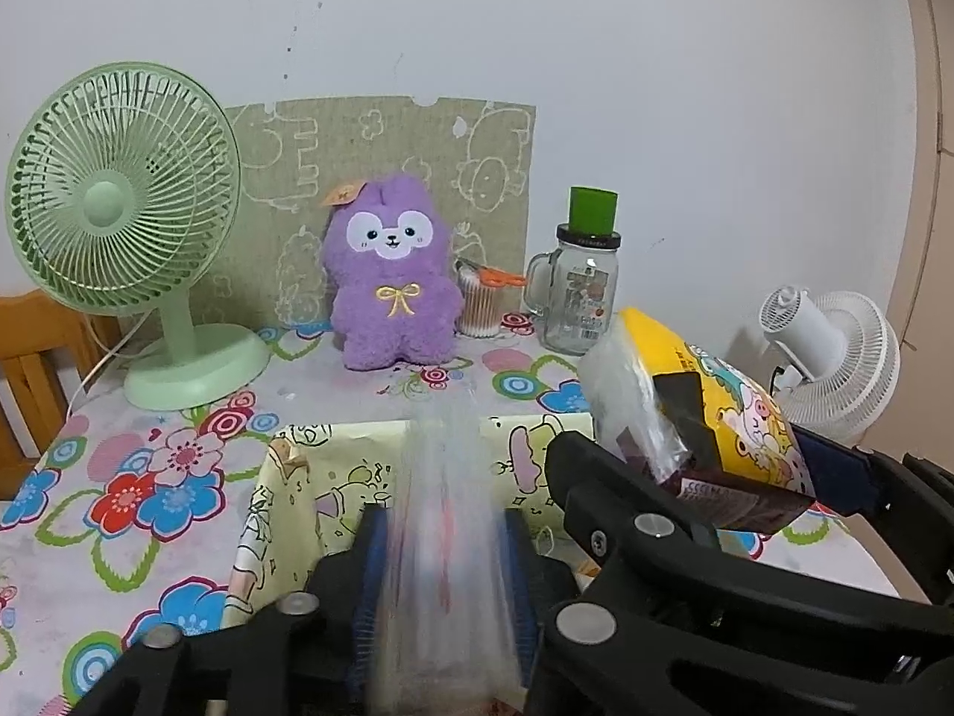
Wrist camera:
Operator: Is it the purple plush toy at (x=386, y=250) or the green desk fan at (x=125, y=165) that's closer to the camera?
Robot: The green desk fan
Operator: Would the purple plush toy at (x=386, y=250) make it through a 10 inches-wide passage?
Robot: Yes
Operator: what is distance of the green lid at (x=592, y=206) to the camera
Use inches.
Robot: 16.8 inches
